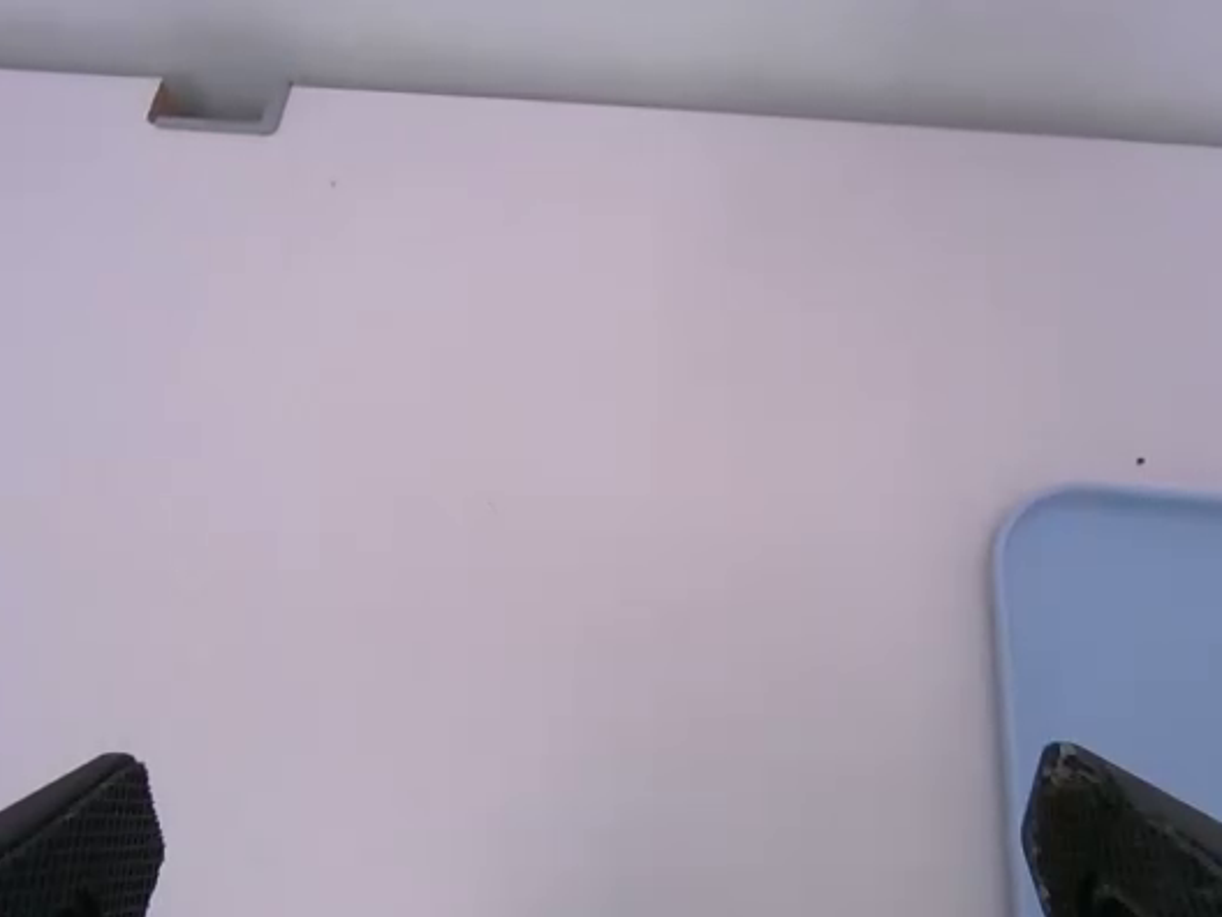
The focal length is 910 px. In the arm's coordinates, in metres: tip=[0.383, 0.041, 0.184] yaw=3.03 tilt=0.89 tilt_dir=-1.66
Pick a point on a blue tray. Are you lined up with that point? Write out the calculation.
Blue tray: pixel (1193, 654)
Spot straight below the gripper: (608, 862)
Gap right in the picture ~ 0.207 m
Gap up in the picture ~ 0.064 m
Picture right, in the arm's axes = (cos(yaw), sin(yaw)) = (cos(3.03), sin(3.03)) = (-0.994, 0.111)
Picture up, in the arm's axes = (-sin(yaw), cos(yaw)) = (-0.111, -0.994)
Move = gap right * picture right + gap up * picture up = 0.207 * (-0.994, 0.111) + 0.064 * (-0.111, -0.994) = (-0.213, -0.041) m
New position = tip + move = (0.383, 0.041) + (-0.213, -0.041) = (0.170, 0.000) m
Distance to move = sqrt((-0.213)**2 + (-0.041)**2) = 0.217 m
Lined up (within 0.02 m)? 0.217 >= 0.02, so no
